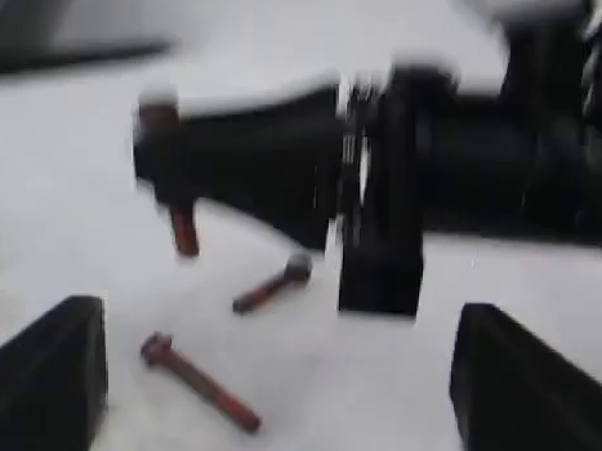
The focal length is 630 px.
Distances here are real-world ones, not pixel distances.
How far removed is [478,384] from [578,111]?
4.72 inches

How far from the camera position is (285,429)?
33.7cm

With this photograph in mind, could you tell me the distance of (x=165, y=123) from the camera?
20.7cm

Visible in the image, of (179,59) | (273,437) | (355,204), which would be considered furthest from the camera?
(179,59)

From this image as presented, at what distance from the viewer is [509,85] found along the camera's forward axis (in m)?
0.199

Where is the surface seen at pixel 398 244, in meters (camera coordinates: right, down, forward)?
(0.025, 0.005, 0.167)

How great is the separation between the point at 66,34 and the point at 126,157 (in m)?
0.478

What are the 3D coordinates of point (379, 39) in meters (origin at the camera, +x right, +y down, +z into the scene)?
(0.083, -0.196, 0.661)

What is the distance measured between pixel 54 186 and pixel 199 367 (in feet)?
0.592

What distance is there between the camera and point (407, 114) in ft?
0.641

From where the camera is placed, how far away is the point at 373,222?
17.4cm

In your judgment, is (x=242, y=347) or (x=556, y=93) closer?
(x=556, y=93)

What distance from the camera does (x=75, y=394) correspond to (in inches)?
4.11

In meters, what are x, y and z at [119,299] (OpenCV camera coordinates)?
(-0.106, 0.043, 0.370)

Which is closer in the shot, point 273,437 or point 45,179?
point 273,437

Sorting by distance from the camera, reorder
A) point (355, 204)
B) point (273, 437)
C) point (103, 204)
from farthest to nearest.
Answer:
point (103, 204) > point (273, 437) > point (355, 204)

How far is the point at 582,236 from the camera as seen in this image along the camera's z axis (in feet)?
0.668

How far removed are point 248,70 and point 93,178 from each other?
34.1 centimetres

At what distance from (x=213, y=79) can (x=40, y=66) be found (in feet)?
0.609

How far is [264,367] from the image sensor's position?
36.8 centimetres

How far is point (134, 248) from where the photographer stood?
16.29 inches

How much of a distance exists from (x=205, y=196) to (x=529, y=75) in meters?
0.110

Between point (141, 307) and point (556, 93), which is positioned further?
point (141, 307)
